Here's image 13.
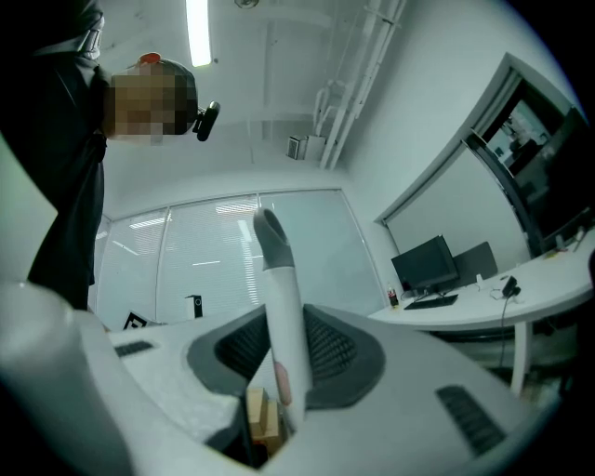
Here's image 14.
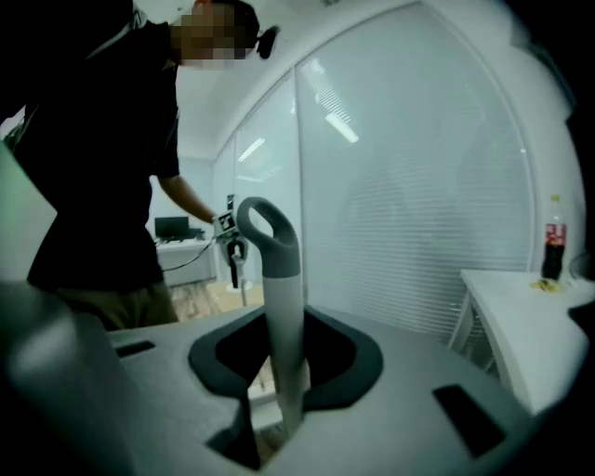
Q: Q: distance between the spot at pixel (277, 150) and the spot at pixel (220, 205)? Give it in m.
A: 1.53
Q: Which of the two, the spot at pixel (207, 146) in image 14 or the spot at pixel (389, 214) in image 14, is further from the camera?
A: spot at pixel (207, 146) in image 14
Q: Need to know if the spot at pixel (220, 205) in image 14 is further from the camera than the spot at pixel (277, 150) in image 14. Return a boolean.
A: true
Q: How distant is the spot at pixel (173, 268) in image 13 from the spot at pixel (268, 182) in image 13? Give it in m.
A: 1.46
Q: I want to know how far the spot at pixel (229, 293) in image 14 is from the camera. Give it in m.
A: 1.17
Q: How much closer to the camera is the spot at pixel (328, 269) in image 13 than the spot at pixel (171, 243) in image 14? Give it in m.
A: 1.03
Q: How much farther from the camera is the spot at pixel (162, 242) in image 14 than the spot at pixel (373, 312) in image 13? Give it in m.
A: 1.15
